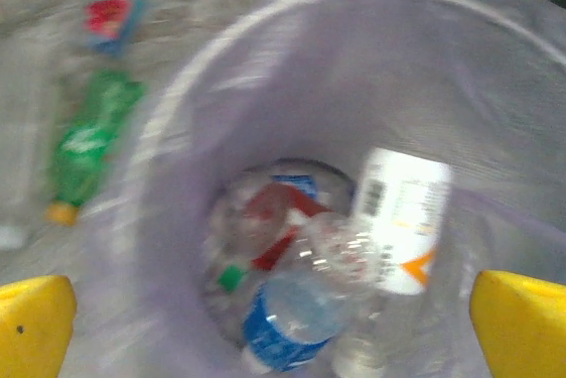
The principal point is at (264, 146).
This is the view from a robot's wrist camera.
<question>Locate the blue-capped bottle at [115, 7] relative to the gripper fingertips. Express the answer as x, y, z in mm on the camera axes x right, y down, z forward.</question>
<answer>(-163, -186, 333)</answer>
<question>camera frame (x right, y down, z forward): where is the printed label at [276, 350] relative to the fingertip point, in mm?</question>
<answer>(7, 115, 197)</answer>
